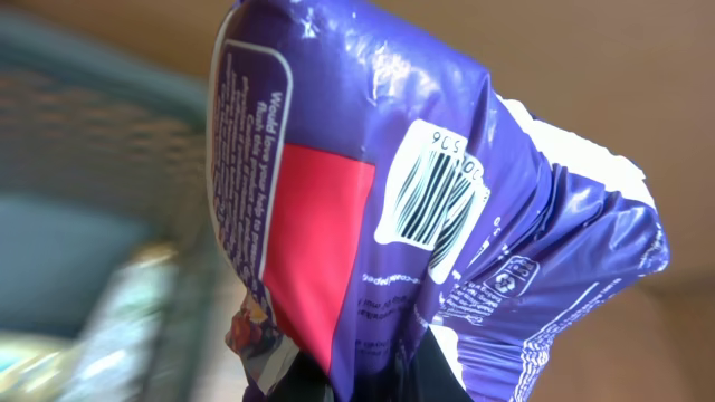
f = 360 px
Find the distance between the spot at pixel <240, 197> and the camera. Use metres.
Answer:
0.067 m
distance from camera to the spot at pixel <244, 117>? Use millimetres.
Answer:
65 mm
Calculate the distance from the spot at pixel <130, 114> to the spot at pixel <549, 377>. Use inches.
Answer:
33.7 in
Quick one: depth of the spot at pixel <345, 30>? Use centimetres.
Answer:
6.2 cm
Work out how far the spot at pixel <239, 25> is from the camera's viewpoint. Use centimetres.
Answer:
6.2 cm
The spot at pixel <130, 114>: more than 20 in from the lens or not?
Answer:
No
